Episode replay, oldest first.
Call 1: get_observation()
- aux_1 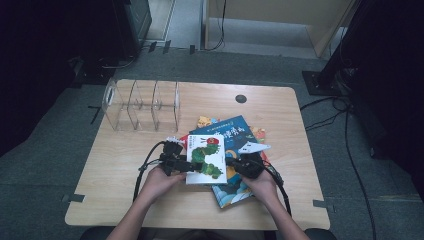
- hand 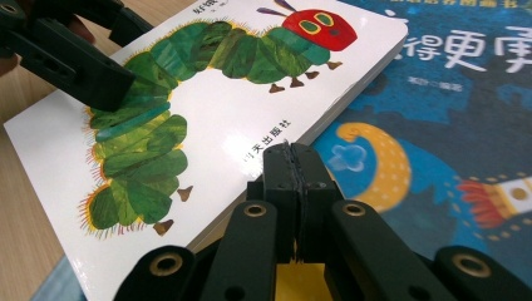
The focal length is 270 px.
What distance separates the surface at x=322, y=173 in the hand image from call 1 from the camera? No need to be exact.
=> 3 inches
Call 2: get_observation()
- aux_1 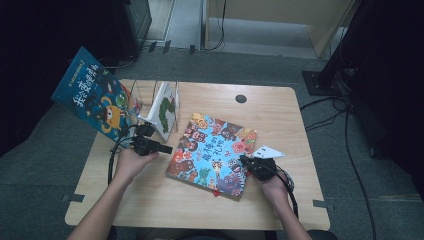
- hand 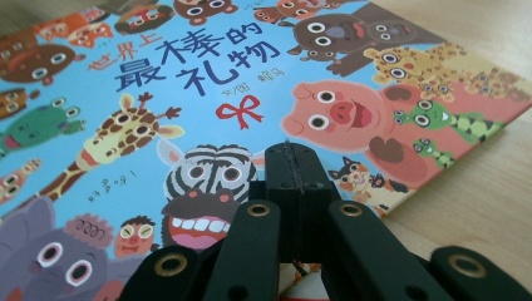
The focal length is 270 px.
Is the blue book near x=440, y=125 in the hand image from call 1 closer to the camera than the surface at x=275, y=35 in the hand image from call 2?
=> yes
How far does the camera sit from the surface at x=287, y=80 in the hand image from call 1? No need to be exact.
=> 5 inches
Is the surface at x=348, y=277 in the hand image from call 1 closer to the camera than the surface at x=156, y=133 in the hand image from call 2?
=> yes
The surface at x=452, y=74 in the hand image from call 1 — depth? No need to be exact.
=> 5 inches
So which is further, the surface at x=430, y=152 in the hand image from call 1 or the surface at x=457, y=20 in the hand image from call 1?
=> the surface at x=457, y=20 in the hand image from call 1
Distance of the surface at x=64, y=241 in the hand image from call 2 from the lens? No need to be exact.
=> 4 inches
